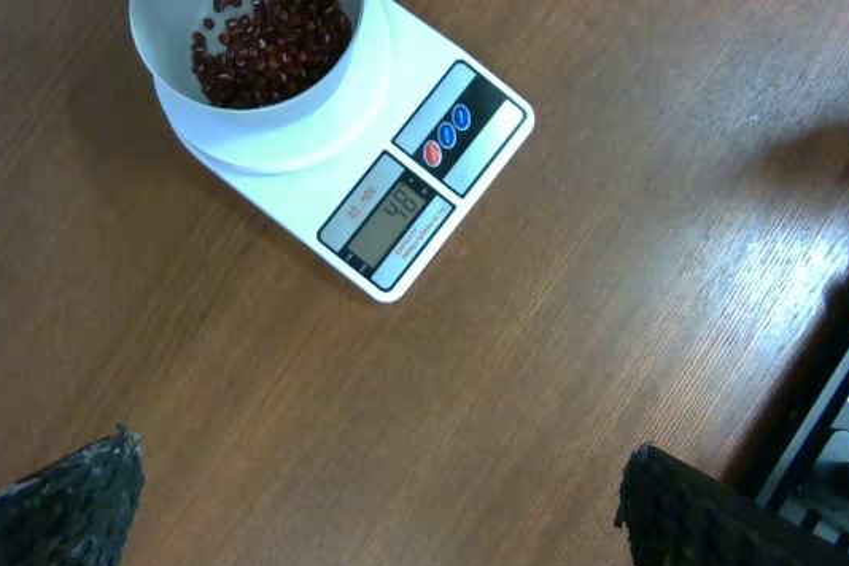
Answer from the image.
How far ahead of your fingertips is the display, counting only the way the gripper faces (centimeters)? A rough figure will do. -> 23
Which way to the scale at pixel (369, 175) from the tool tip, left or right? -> left
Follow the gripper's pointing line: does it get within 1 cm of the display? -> no
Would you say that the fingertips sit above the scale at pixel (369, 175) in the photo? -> no
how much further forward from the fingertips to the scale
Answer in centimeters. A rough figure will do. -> 24
